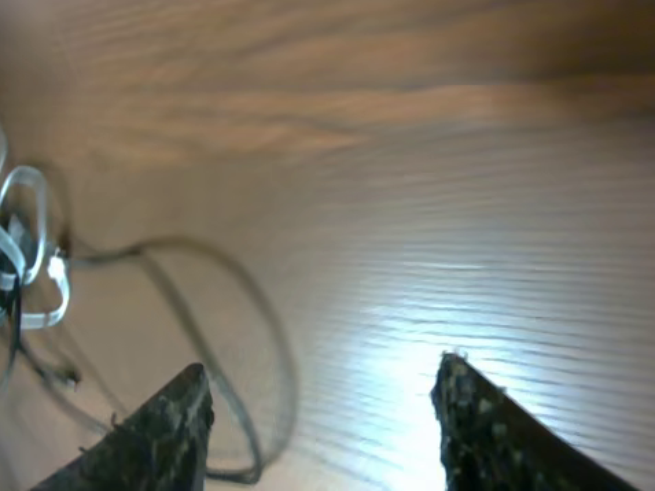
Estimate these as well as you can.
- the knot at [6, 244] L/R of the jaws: Left.
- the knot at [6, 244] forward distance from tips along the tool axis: 0.267 m.
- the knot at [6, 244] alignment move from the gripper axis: Left 0.262 m, down 0.087 m.
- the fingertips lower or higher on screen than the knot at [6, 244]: Lower.
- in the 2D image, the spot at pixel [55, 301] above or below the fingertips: Above.
